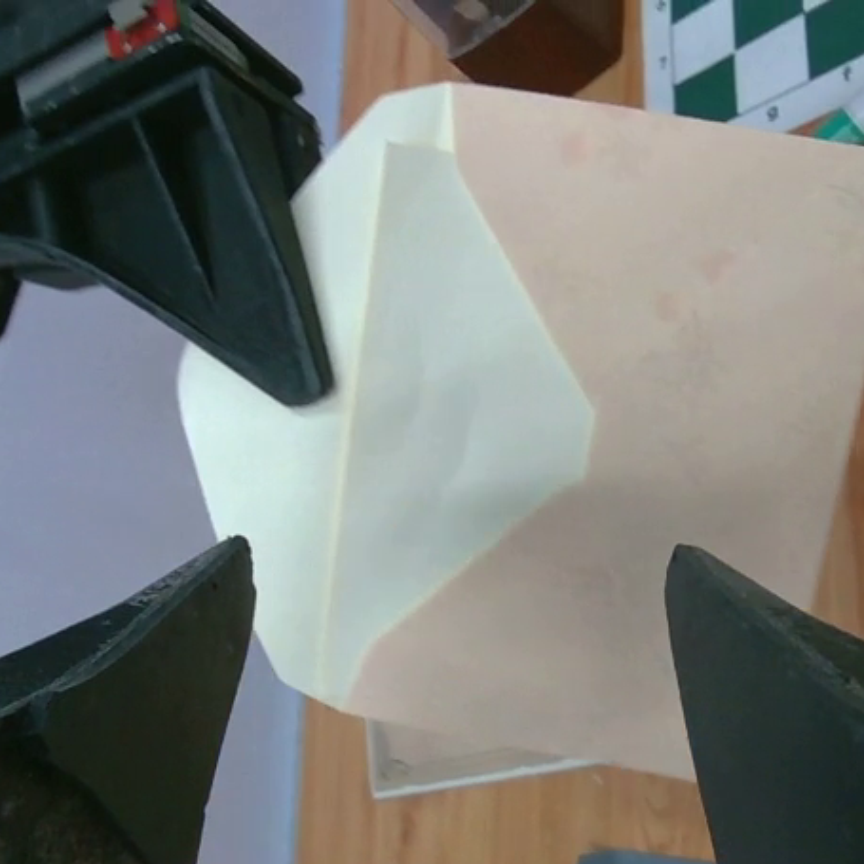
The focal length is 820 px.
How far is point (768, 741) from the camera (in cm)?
10.2
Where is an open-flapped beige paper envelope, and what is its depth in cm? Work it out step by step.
Position in the image: (602, 270)
Edges: (444, 730), (585, 103)
Span in the image = √((585 - 444)² + (730 - 103)²) = 643 px
Actual span ≈ 15.4 cm
Depth = focal length × actual span / span in the image = 820 × 15.4 / 643 = 19.6 cm
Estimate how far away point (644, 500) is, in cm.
19.5
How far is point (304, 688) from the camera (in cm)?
20.7
